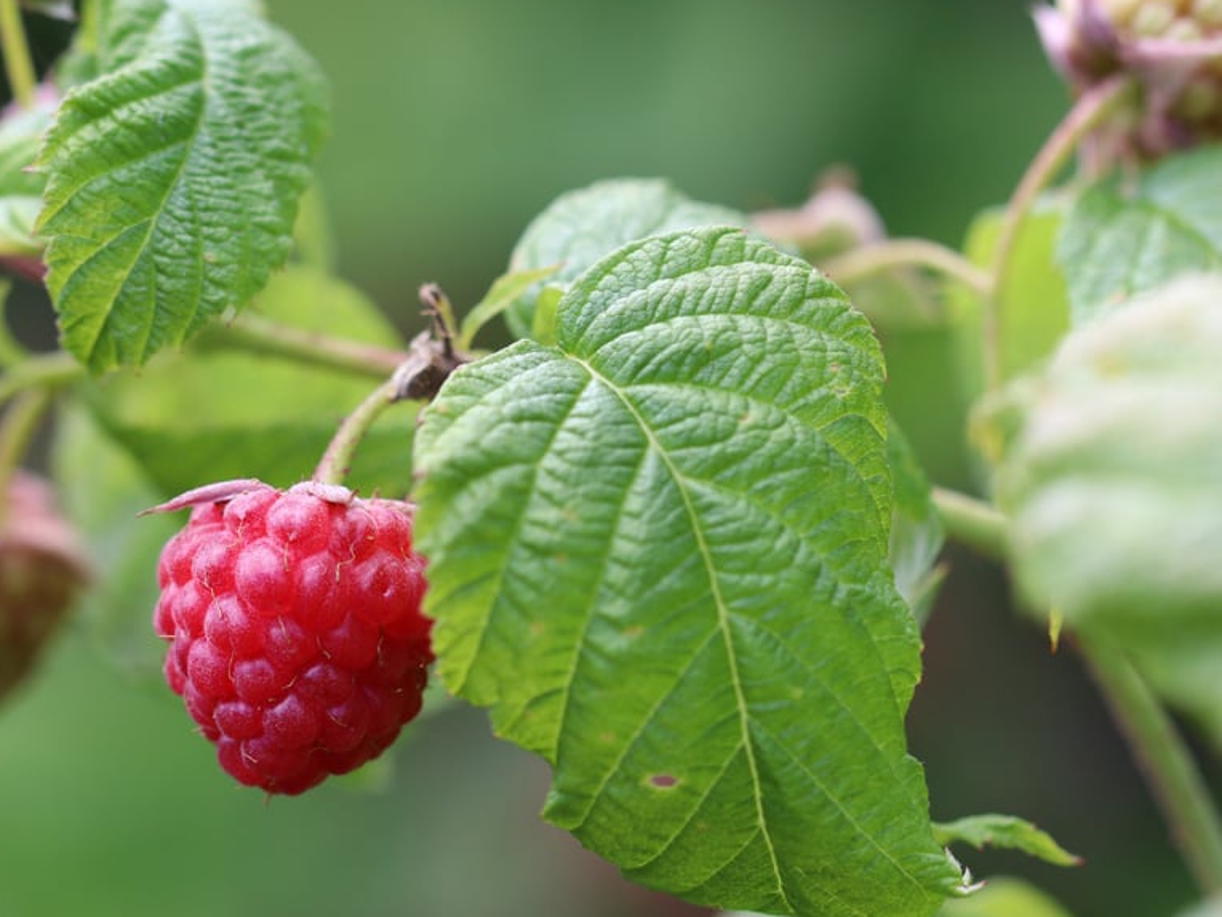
farther from lens, the green stem at pixel (1029, 194) or the green leaf at pixel (691, 581) = the green stem
the ripe red raspberry at pixel (293, 628) depth = 17.2 centimetres
the ripe red raspberry at pixel (293, 628) measured width = 2.0 centimetres
grip width for the green stem at pixel (1029, 194) = 0.2 centimetres
